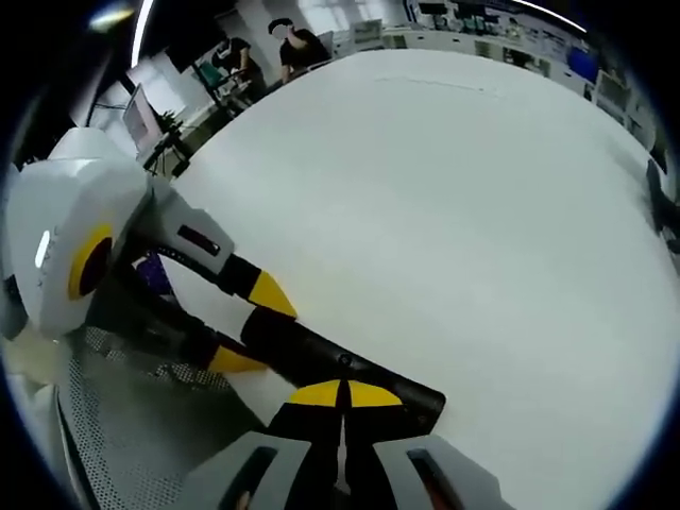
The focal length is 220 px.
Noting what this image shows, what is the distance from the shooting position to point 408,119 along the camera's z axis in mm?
252

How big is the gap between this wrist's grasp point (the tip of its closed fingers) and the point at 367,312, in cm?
3.9

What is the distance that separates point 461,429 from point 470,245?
0.132 meters

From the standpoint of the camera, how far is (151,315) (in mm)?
93

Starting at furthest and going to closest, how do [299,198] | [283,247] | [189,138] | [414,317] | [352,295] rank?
1. [189,138]
2. [299,198]
3. [283,247]
4. [352,295]
5. [414,317]

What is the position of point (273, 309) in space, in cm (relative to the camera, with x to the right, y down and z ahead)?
(-4.8, 2.7, 15.1)

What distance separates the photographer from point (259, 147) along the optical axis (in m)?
0.340

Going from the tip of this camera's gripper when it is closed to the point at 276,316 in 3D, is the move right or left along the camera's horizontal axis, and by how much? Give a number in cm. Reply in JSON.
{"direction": "left", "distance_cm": 6.1}

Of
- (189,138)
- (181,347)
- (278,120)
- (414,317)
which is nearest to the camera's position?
(181,347)

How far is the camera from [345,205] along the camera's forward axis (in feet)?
0.676

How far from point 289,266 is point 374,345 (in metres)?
0.101

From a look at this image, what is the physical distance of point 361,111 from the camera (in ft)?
0.975

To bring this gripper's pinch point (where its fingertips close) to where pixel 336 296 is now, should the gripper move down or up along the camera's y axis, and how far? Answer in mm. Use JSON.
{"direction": "up", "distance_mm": 36}

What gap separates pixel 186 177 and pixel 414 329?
0.596m

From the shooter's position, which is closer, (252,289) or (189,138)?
(252,289)

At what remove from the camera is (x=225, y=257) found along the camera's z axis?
0.121 metres

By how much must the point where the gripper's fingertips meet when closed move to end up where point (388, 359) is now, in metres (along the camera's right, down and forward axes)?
(0.019, 0.002, 0.009)

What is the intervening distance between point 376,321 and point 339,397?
0.071 metres

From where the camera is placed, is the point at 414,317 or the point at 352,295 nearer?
the point at 414,317

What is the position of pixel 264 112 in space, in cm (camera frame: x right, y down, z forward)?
(-21.0, -43.3, 46.7)

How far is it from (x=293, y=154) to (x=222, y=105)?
1.826 meters

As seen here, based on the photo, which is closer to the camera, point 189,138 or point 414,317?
point 414,317

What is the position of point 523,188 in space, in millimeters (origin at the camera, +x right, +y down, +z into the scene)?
(180, -82, 156)

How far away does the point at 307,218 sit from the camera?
0.214 m

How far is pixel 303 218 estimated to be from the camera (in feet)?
0.707

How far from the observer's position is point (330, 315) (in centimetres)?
16.2

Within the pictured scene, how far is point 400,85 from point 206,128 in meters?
1.815
